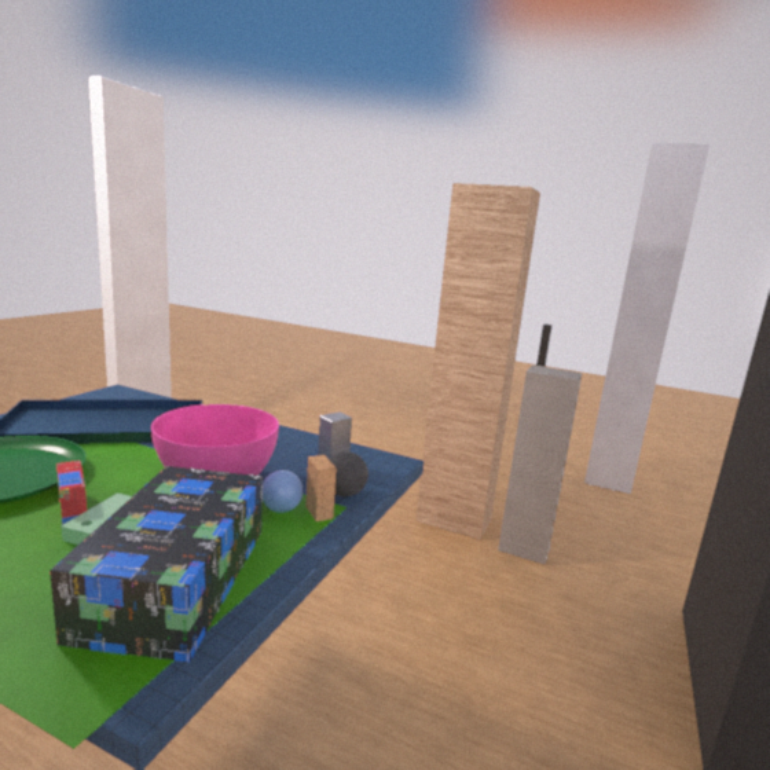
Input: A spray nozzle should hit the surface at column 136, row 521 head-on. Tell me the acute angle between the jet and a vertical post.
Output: Around 0 degrees
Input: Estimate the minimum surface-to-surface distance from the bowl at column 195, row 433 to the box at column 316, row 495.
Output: Around 0.062 m
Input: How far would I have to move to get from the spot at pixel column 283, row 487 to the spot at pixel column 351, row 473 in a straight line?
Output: Around 0.102 m
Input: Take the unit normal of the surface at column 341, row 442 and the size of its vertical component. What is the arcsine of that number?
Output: Around 0 degrees
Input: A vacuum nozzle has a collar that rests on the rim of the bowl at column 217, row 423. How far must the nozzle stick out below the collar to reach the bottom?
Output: Around 0.091 m
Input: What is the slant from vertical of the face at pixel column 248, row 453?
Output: Around 7 degrees
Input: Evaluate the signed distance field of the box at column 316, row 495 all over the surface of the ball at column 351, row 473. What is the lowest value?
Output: Around 0.014 m
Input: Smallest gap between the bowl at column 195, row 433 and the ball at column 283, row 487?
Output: Around 0.023 m
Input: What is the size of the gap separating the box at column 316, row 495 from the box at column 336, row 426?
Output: Around 0.098 m
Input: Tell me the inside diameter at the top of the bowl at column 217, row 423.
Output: Around 0.171 m
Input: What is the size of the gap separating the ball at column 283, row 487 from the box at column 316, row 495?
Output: Around 0.007 m
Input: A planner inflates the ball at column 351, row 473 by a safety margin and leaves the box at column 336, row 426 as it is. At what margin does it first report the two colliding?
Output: Around 0.035 m
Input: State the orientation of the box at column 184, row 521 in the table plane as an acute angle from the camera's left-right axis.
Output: Around 86 degrees
